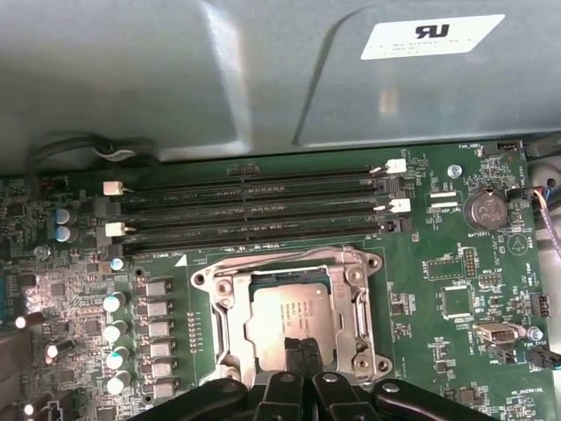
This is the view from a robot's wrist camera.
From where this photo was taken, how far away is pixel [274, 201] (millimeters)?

About 187 mm.

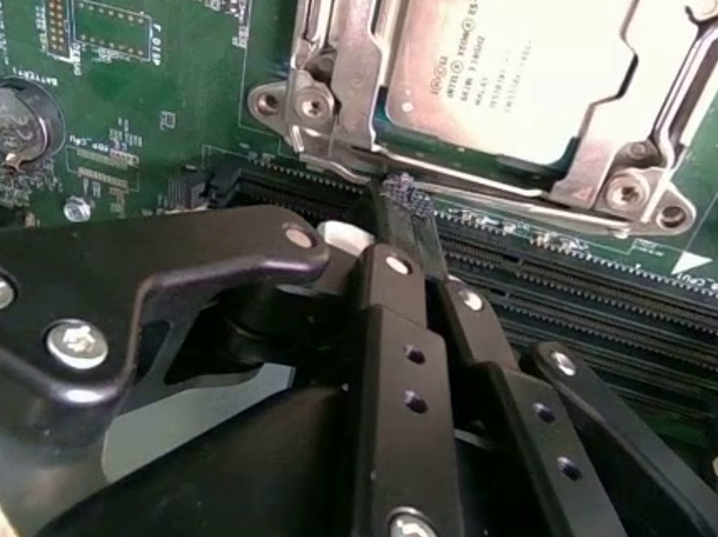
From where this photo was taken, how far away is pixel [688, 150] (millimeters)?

About 137 mm.

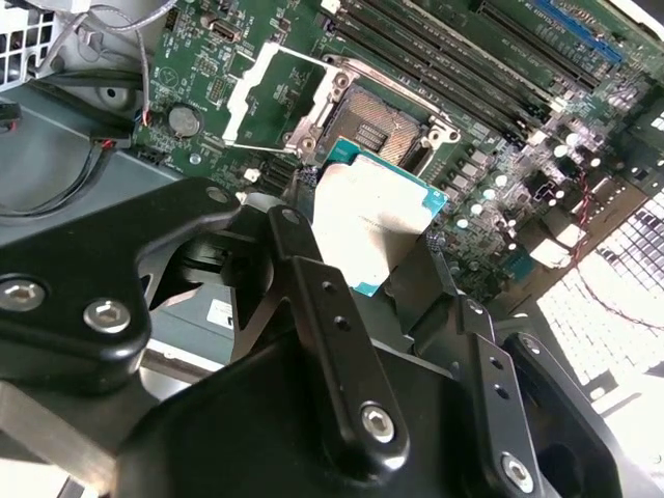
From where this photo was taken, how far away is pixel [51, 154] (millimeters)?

About 248 mm.

